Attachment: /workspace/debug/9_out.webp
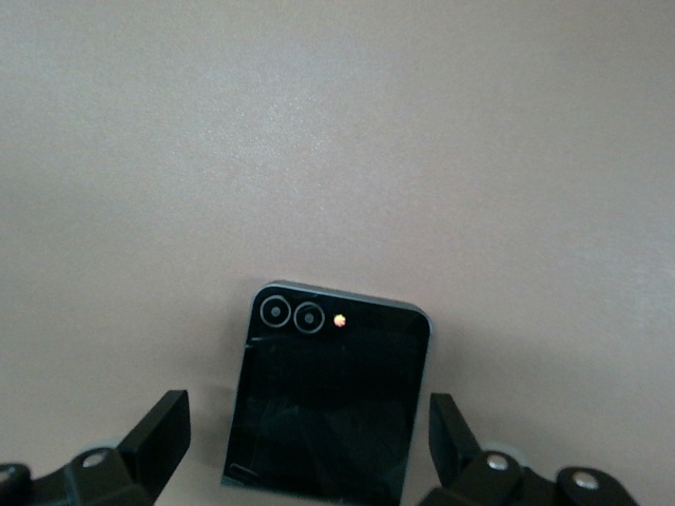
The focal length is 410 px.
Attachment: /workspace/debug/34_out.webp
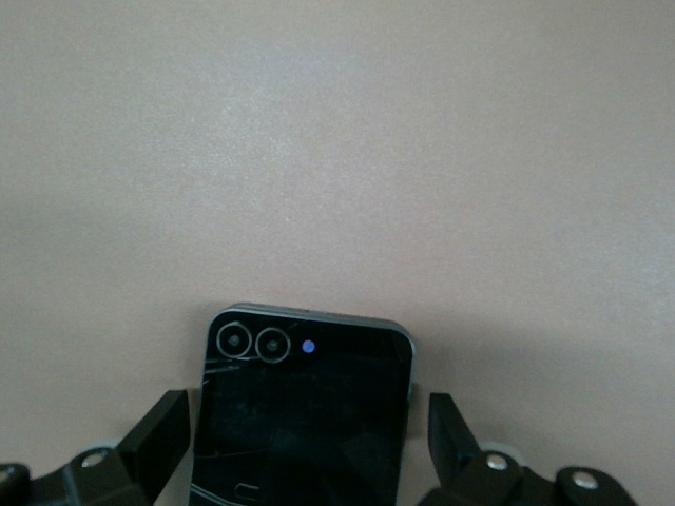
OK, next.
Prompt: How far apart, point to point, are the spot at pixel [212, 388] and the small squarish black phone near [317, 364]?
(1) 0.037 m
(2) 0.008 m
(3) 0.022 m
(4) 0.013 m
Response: (1)

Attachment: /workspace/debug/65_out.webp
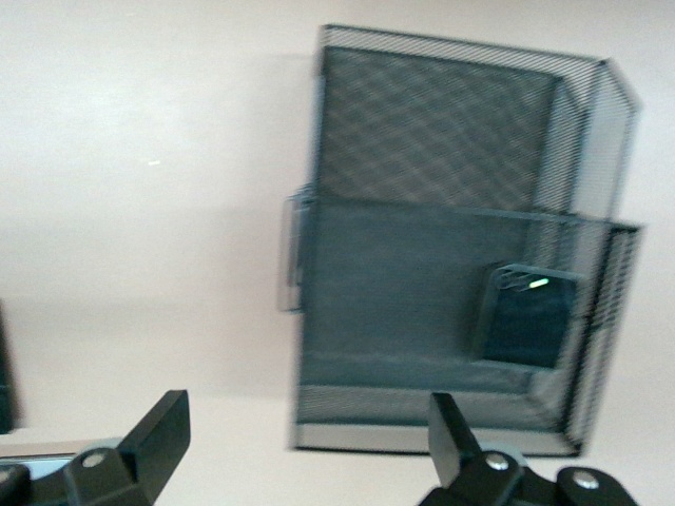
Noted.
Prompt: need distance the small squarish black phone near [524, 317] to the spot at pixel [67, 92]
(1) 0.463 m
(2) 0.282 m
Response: (1)

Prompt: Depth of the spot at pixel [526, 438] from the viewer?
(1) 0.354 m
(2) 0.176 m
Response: (1)

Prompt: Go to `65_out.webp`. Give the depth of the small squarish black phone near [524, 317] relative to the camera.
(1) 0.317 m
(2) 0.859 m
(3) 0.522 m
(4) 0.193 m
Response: (1)

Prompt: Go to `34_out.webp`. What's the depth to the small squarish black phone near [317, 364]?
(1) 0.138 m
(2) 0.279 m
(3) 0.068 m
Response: (1)

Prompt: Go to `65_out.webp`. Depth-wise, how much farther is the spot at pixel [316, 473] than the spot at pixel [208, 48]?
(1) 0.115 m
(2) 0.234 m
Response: (1)

